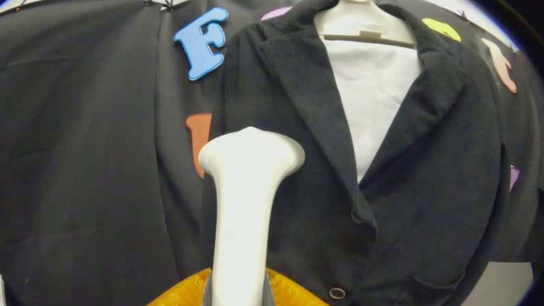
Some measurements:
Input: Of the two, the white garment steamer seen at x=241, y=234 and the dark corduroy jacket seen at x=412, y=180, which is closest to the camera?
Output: The white garment steamer is in front.
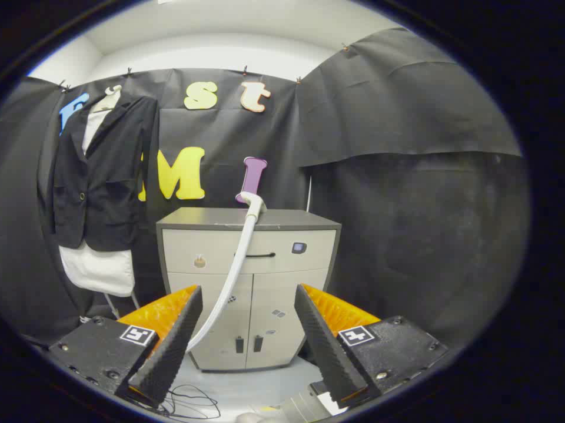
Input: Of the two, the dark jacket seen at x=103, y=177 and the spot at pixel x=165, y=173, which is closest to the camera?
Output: The dark jacket seen at x=103, y=177 is in front.
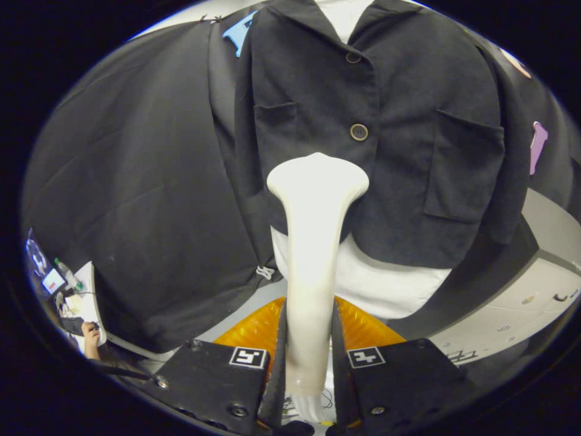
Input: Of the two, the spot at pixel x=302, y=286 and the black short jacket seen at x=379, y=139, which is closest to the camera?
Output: The spot at pixel x=302, y=286 is in front.
